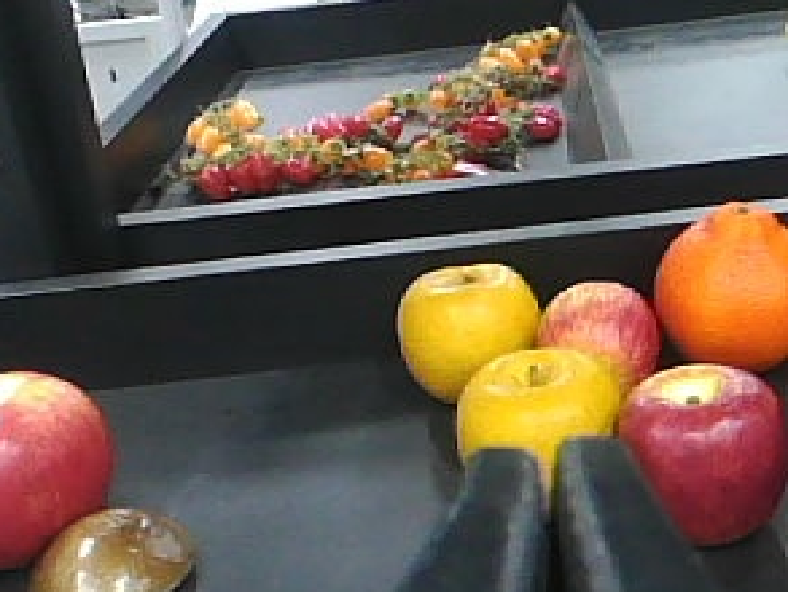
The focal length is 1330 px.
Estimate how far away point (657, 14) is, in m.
1.59
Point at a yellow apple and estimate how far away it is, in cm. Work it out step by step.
Position in the image: (463, 316)
Edges: (406, 361), (520, 276)
Size in the image = √((520 - 406)² + (361 - 276)²) = 142 px
Real size ≈ 8.1 cm
Distance = focal length × real size / size in the image = 1330 × 8.1 / 142 = 75.9 cm
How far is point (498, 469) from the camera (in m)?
0.11
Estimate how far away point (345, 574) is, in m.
0.62
